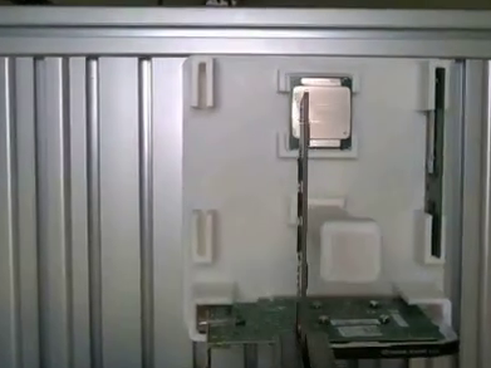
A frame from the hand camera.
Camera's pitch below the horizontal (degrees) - 86 deg
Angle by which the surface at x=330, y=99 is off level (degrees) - 1 deg
